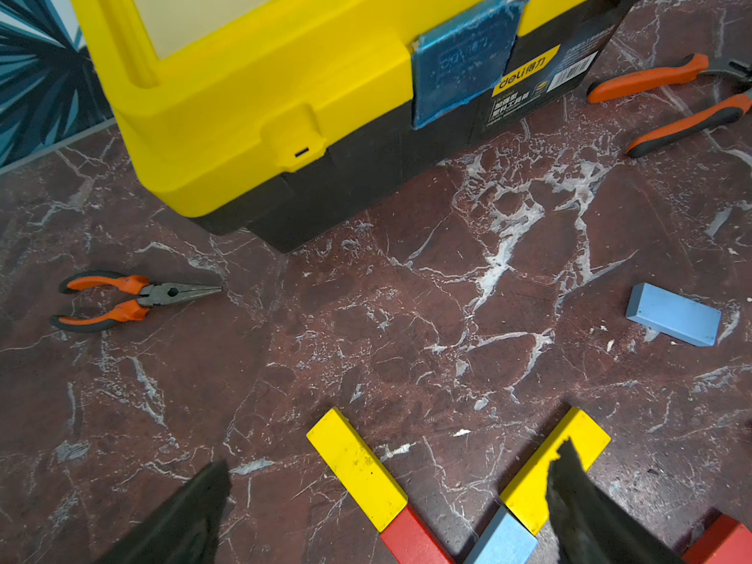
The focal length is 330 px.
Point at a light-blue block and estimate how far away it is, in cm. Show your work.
Position in the image: (660, 309)
Endpoints: (667, 334), (681, 296)
Size in pixels = sqrt((681 - 667)^2 + (334 - 296)^2) = 40 px
Actual size ≈ 3.1 cm
Depth = focal length * actual size / size in pixels = 330 * 3.1 / 40 = 25.6 cm
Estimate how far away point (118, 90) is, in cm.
13.8
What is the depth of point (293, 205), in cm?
23.2
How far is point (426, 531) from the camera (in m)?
0.248
